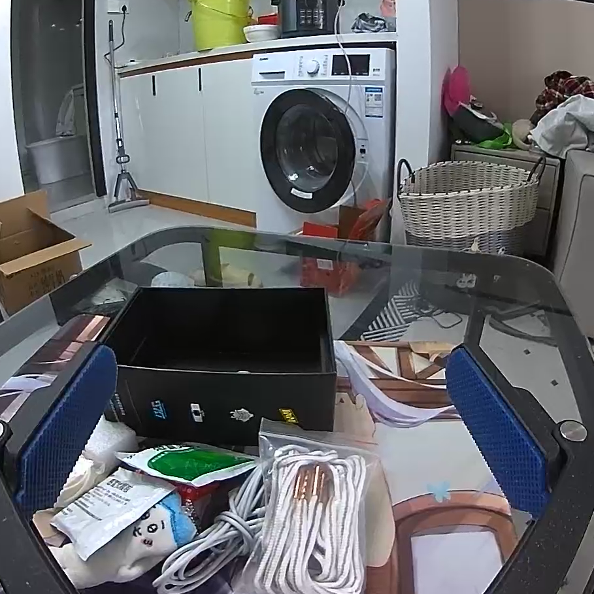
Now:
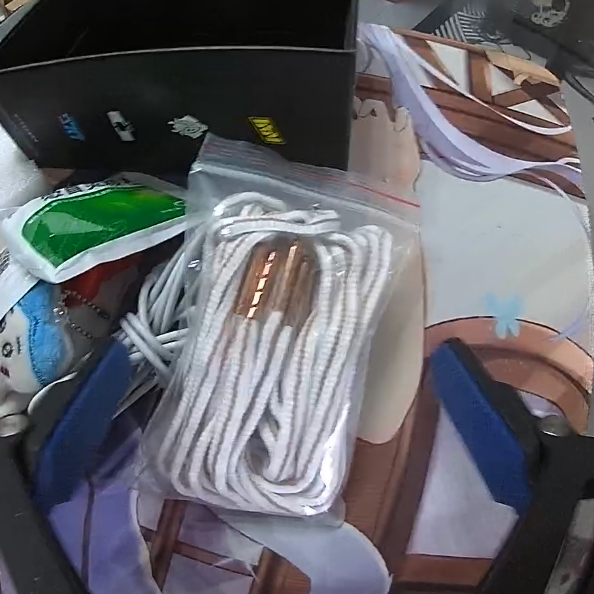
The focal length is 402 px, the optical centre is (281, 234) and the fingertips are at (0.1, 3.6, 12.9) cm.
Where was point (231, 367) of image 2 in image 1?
[296, 522]
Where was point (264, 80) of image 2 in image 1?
[287, 390]
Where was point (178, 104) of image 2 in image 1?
[237, 402]
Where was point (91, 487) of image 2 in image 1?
out of view
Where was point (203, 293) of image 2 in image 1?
[275, 491]
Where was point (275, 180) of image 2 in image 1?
[301, 438]
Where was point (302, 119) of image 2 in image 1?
[308, 409]
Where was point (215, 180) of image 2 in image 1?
[271, 439]
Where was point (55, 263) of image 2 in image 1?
[188, 479]
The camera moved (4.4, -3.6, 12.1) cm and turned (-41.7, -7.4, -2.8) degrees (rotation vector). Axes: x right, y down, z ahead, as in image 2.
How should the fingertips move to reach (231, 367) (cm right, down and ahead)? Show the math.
In image 1: (296, 522)
Lens distortion: too large to triangulate
Depth ≈ 10.8 cm
Right of the camera = (x − centre x) × depth / focal length = (231 − 281) × 10.8 / 402 = -1.3 cm
Down from the camera = (y − centre y) × depth / focal length = (367 − 234) × 10.8 / 402 = 3.6 cm
From the fingertips = (right, down, depth) − fingertips = (-1.3, 3.6, 10.8) − (0.1, 3.6, 12.9) = (-1.4, 0.0, -2.1) cm
Between the fingers? yes
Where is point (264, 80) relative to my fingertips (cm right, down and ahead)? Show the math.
In image 1: (287, 390)
Lens distortion: small
Without the rotation = (287, 390) rotated by (41.7, 7.4, 2.8) degrees = (341, 85)
Parallax in x = 341 − 264 = 77 px
Pixels from centre = 341 − 281 = 60 px
Depth = (focal length × move right − pixels from centre × move ahead) / parallax = (402 × 4.4 − 60 × 12.1) / 77 = (1768.8 − 726) / 77 = 1042.8 / 77 = 13.5 cm
Right of the camera ≈ -0.6 cm
Down from the camera ≈ -5.5 cm
From the fingertips = (right, down, depth) − fingertips = (-0.6, -5.5, 13.5) − (0.1, 3.6, 12.9) = (-0.7, -9.1, 0.6) cm
Between the fingers? no
